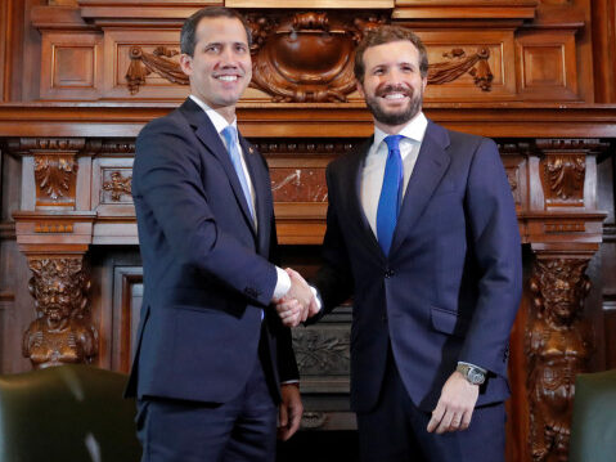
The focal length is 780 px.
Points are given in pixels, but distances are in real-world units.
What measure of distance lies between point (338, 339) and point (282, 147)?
802mm

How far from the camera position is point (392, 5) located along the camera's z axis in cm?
327

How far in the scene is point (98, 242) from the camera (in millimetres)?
3020

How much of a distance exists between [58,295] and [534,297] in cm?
183

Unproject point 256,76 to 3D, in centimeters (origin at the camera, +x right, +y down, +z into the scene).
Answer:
(-22, -66, 336)

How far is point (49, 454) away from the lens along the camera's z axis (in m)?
1.89

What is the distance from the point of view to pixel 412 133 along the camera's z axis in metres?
1.94

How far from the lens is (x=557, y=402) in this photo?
2927mm

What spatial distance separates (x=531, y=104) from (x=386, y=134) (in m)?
1.16

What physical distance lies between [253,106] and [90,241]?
802 millimetres

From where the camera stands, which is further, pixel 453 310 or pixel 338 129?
pixel 338 129

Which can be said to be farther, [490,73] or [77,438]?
[490,73]

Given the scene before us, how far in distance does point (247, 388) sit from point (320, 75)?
198 cm

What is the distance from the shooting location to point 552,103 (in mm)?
2972

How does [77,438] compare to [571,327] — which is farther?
[571,327]

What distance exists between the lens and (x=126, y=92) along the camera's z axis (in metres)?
3.35

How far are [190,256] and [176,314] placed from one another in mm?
127

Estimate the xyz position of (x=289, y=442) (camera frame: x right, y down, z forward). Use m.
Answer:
(-0.07, 0.87, 3.24)

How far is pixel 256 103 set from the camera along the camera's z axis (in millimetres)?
3300

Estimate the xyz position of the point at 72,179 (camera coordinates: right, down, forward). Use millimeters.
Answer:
(-899, -197, 3031)

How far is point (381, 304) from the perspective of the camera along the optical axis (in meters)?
1.81
